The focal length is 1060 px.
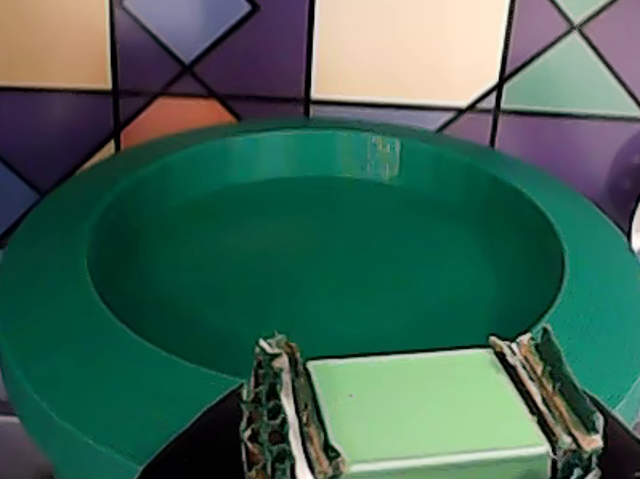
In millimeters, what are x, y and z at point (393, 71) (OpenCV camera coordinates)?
(22, -50, 313)

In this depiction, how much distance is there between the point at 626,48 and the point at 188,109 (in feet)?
0.439

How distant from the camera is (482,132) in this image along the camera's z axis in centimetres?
32.4

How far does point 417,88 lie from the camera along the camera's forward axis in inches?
12.45

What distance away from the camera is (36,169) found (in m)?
0.331

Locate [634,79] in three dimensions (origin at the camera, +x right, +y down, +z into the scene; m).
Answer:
(0.096, -0.049, 0.314)

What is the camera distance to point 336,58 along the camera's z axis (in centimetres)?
31.1

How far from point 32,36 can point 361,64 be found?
0.097 meters

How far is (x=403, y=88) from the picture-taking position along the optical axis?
31.6 centimetres

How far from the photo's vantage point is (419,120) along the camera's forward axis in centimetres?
32.1

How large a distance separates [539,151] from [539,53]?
3.3 cm

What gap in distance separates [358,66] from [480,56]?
37 mm

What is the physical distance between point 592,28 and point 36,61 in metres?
0.166

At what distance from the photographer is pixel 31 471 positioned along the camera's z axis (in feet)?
1.017

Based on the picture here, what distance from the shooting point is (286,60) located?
312 millimetres

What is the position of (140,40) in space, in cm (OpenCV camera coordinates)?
(-5.3, -5.8, 30.9)

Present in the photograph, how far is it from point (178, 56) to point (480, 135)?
0.310 feet

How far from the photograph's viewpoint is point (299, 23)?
1.003ft
